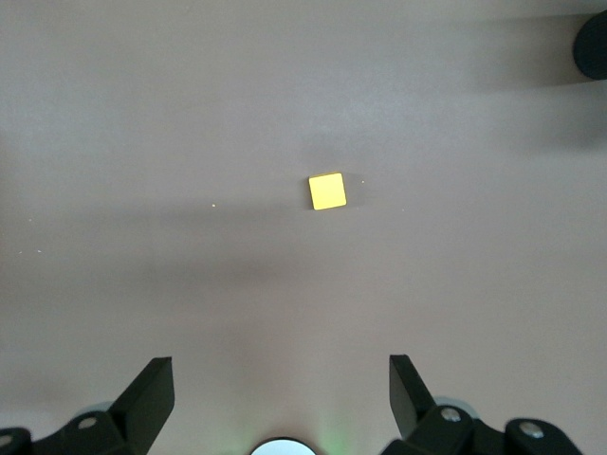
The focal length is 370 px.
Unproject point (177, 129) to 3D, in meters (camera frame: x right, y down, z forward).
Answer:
(-0.204, -0.159, 0.582)

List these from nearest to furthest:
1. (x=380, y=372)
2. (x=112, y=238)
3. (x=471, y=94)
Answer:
(x=471, y=94)
(x=112, y=238)
(x=380, y=372)

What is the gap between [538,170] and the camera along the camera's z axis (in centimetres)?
58.6

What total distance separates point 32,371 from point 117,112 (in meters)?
0.51

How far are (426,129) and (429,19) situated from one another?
159 millimetres

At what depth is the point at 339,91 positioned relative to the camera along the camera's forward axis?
566 mm

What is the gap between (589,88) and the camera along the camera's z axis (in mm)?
558

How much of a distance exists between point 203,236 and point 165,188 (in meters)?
0.10

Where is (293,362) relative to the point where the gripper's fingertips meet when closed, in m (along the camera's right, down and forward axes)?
(-0.012, 0.183, 0.503)

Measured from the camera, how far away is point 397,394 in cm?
13.7

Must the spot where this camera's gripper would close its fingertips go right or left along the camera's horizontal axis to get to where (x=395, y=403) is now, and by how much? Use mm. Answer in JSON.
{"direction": "right", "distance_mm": 45}

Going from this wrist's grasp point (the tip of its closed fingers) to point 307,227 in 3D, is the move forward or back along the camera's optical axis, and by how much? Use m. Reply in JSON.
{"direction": "forward", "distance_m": 0.449}

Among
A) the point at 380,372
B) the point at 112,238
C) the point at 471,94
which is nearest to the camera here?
the point at 471,94

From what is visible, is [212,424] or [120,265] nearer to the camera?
[120,265]

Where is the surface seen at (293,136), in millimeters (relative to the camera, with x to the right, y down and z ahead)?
(-20, -147, 582)

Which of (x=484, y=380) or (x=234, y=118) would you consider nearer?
(x=234, y=118)

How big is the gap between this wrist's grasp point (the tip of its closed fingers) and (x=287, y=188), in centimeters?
45.4

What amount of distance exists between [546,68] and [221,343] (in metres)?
0.70

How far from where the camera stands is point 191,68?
562mm

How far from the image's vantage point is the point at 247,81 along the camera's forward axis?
1.854ft

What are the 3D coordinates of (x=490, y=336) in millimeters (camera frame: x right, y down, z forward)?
(330, 193, 650)

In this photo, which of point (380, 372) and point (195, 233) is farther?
point (380, 372)

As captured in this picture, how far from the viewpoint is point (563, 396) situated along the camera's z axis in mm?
672

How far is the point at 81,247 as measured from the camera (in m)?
0.63

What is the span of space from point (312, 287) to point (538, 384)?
0.46m

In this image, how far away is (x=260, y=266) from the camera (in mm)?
628

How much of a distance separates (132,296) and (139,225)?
0.13 meters
